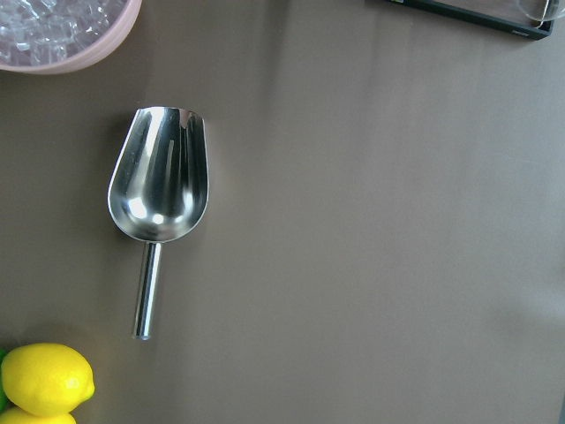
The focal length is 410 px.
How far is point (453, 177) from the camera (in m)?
0.467
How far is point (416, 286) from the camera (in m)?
0.469
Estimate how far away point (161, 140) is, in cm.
42.8
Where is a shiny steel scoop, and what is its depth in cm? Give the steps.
Location: (160, 176)
Edges: (108, 206), (188, 233)
Size in the image = √((188 − 108)² + (233 − 206)²) = 84 px
Actual size ≈ 8.3 cm
Distance from the camera = focal length × actual size / size in the image = 410 × 8.3 / 84 = 40.5 cm
